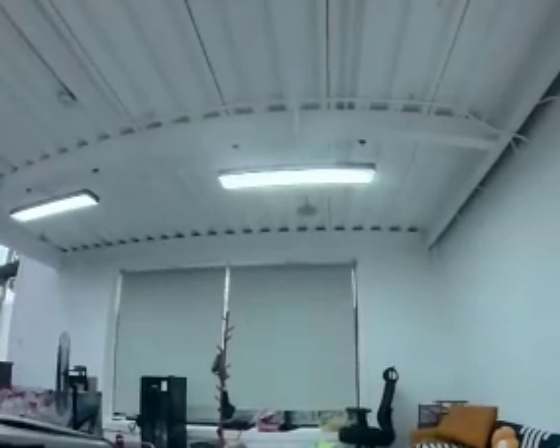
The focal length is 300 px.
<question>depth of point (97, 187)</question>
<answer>3.30 meters</answer>
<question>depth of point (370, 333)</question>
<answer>3.33 meters</answer>
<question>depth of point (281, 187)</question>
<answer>3.25 meters</answer>
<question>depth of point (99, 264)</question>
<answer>4.70 meters</answer>
